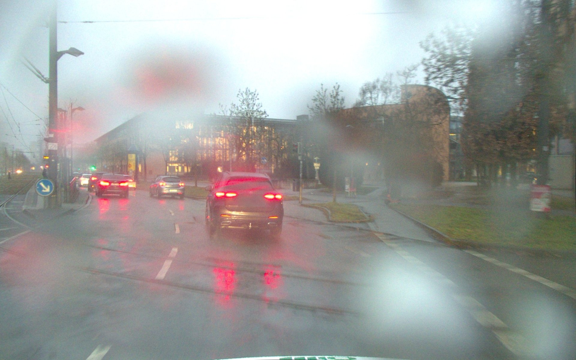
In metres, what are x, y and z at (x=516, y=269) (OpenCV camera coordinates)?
(3.69, 1.45, 7.97)

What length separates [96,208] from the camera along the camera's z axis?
18.9 m

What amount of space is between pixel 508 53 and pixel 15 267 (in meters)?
17.6

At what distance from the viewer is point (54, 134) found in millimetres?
18680

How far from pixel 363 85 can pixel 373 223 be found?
23.4m

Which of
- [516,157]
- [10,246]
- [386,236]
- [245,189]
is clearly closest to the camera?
[245,189]

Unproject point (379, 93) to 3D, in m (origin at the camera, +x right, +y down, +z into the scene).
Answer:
(7.09, -6.55, 39.76)

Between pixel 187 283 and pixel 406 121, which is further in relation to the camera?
pixel 406 121

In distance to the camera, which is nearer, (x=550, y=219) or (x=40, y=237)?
(x=550, y=219)

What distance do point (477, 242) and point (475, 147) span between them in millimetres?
13715

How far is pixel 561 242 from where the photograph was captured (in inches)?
420

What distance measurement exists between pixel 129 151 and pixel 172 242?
186ft

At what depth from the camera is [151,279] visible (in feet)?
22.3

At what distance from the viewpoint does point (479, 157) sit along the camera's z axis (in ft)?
79.4

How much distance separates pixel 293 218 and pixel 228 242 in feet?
5.37

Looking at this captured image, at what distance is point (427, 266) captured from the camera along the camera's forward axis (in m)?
8.02

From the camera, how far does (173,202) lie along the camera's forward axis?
3181 centimetres

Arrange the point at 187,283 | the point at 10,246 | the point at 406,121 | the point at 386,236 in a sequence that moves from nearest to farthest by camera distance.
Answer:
1. the point at 187,283
2. the point at 386,236
3. the point at 10,246
4. the point at 406,121

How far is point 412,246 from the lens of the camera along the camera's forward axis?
1096 centimetres

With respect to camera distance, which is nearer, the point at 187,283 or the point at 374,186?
the point at 187,283

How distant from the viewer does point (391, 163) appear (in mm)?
39451

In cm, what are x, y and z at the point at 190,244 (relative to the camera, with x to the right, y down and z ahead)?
(-228, 143, 1079)

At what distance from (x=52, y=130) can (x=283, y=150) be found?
1112 centimetres
